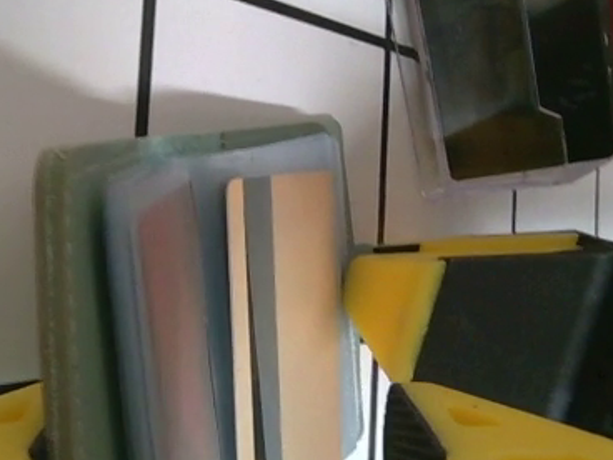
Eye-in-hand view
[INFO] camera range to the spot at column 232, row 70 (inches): 6.9
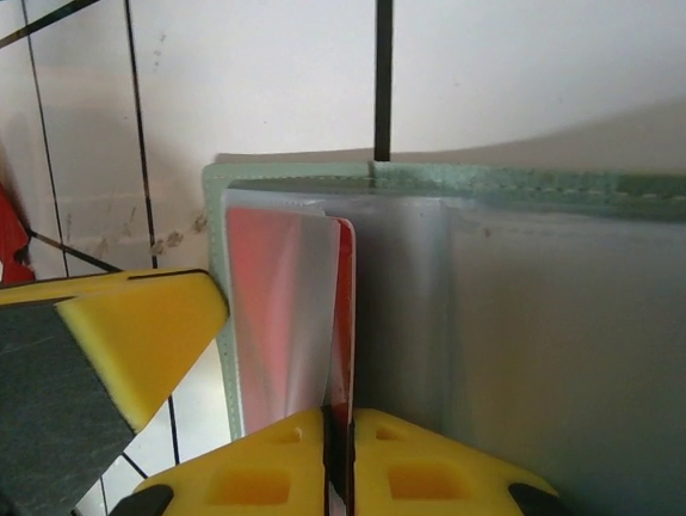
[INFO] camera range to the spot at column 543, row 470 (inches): 2.9
